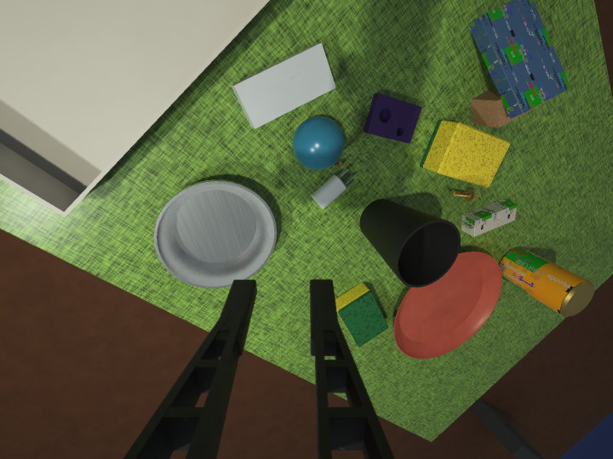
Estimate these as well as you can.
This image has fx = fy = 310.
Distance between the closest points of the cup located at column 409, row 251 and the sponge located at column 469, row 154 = 2.2 in
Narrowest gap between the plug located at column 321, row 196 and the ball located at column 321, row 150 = 1.0 in
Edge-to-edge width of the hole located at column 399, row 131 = 0.4 in
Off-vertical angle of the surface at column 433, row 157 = 0°
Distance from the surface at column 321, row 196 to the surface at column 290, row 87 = 5.0 in
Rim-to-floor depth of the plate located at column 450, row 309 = 0.7 in
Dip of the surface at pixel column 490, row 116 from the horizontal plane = 90°
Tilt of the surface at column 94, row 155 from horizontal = 0°
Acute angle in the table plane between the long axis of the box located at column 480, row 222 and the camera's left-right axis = 12°
